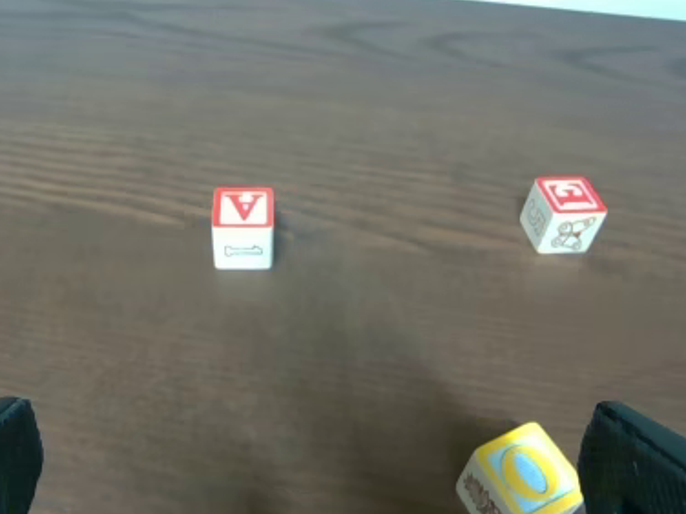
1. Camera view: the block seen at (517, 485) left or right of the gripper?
right
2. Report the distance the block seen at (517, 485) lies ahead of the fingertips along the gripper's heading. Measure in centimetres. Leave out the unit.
7.1
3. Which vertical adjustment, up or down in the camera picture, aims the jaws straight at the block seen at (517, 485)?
down
